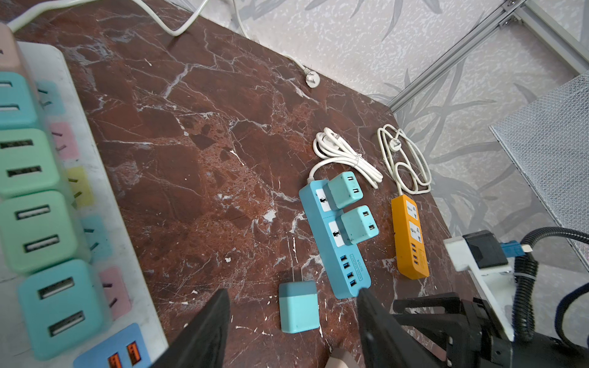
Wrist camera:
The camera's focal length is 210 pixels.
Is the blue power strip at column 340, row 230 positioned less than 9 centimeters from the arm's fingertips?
nope
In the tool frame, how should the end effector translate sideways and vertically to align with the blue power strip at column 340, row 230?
right by 6.9 centimeters, down by 10.8 centimeters
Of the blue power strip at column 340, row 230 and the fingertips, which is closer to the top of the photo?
the blue power strip at column 340, row 230
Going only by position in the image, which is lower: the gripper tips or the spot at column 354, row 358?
the spot at column 354, row 358
